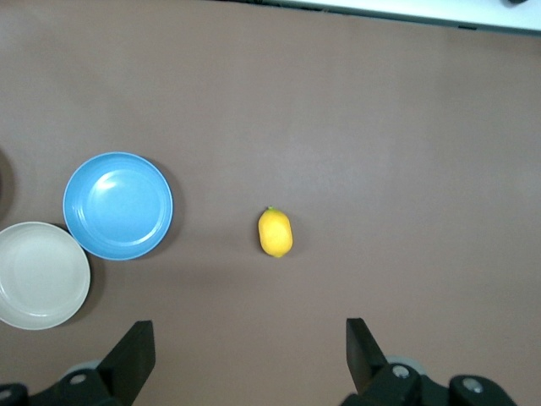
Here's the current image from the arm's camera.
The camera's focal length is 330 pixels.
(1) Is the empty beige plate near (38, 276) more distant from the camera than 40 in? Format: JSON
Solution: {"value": false}
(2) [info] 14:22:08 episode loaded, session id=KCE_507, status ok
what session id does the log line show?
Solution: KCE_507
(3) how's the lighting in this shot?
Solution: soft and fairly even
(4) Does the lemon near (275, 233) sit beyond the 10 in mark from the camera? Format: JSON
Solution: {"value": true}
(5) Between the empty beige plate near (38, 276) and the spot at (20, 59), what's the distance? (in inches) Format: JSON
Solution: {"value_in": 16.0}
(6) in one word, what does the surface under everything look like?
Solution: tabletop
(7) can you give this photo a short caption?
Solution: a lemon beside two plates
